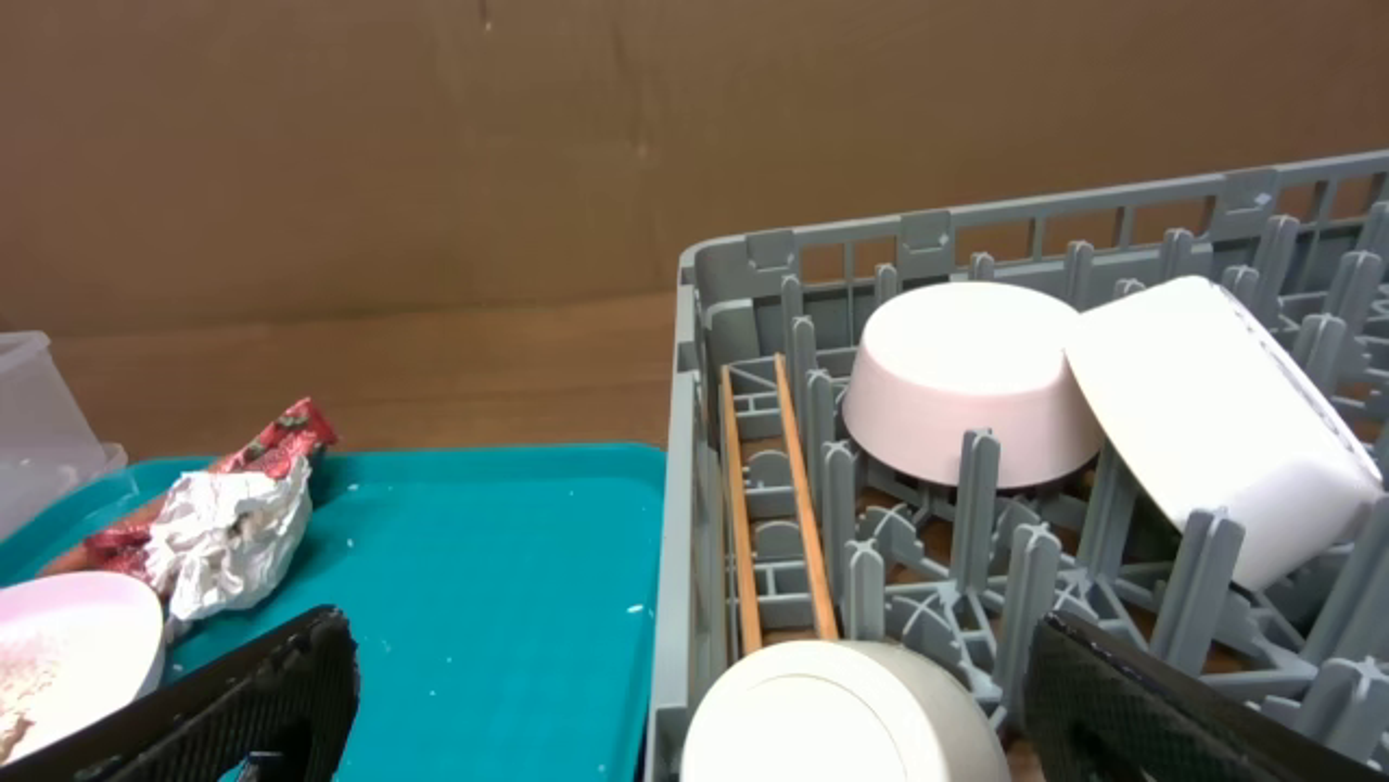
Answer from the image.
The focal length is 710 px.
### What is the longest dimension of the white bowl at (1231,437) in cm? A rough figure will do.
10

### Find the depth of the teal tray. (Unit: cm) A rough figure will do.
37

